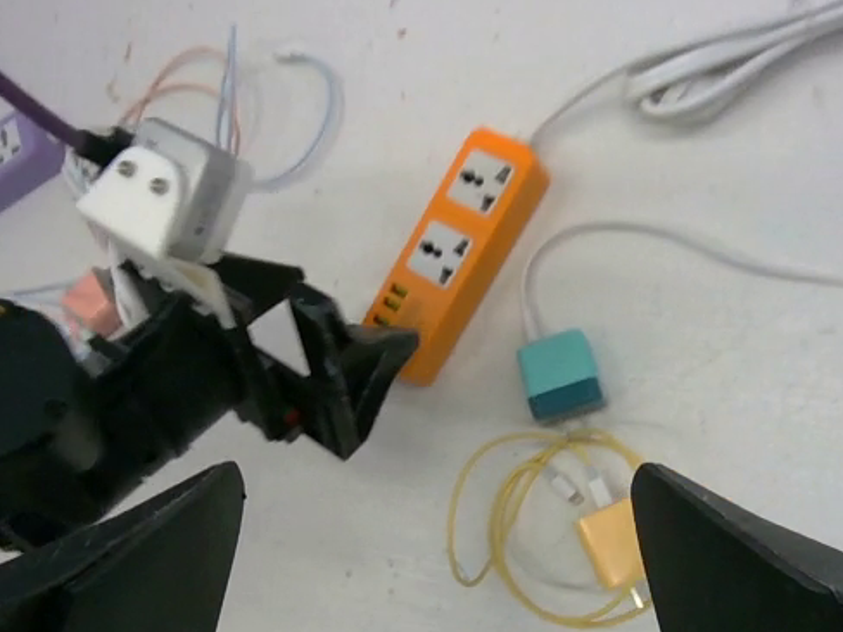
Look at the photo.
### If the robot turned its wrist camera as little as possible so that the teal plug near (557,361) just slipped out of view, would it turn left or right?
Left

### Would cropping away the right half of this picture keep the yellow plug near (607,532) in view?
No

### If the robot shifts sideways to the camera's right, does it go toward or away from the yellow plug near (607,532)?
Toward

